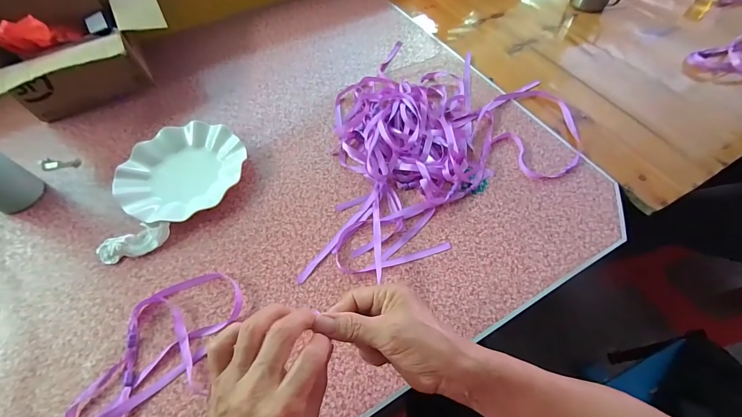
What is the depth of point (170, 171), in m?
0.49
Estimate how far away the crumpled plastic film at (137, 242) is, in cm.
44.1
